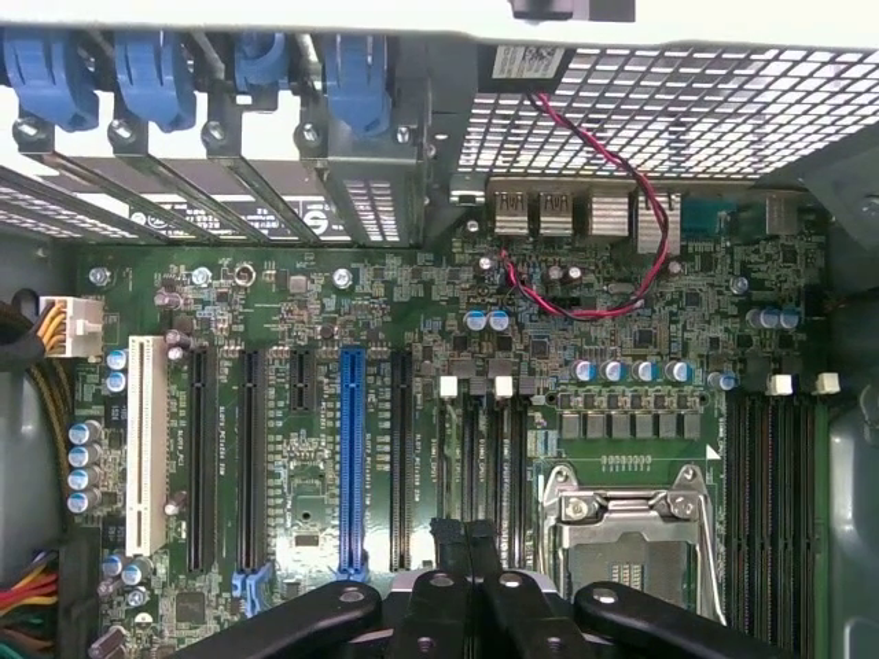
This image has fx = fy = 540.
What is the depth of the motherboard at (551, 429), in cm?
23.0
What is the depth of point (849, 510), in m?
0.229
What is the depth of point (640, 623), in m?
0.086
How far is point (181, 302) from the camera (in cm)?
22.4
